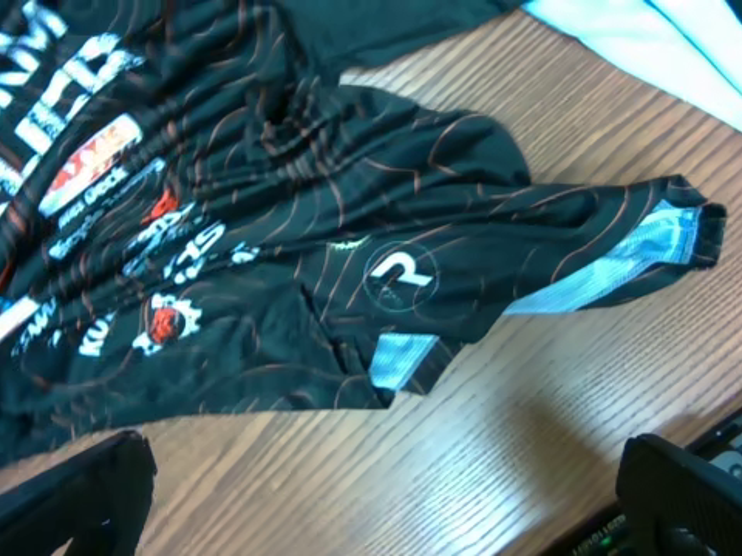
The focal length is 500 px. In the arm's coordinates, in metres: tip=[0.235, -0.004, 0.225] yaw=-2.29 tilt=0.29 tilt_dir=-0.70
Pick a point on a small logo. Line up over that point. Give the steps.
Small logo: at (401, 264)
Going straight down, the gripper lands at: (389, 286)
Offset right in the image: about 0.006 m
Offset up in the image: about 0.012 m
Image right, in the arm's axes = (cos(yaw), sin(yaw)) = (cos(-2.29), sin(-2.29)) = (-0.659, -0.752)
Image up, in the arm's axes = (-sin(yaw), cos(yaw)) = (0.752, -0.659)
Move = offset right * image right + offset up * image up = 0.006 * (-0.659, -0.752) + 0.012 * (0.752, -0.659) = (0.005, -0.012) m
Target = tip + move = (0.235, -0.004) + (0.005, -0.012) = (0.240, -0.016) m
Length of the move = sqrt(0.005^2 + (-0.012)^2) = 0.013 m
Already lined up (within 0.02 m)? 0.013 < 0.02, so yes
